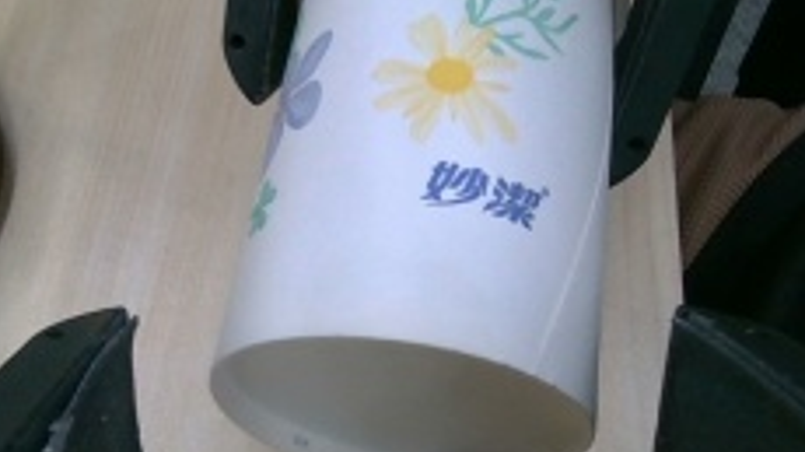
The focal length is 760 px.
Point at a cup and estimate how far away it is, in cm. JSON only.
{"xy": [411, 334], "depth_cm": 8.8}
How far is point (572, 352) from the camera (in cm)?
9.3
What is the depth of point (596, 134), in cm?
10.7
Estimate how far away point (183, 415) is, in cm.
18.1
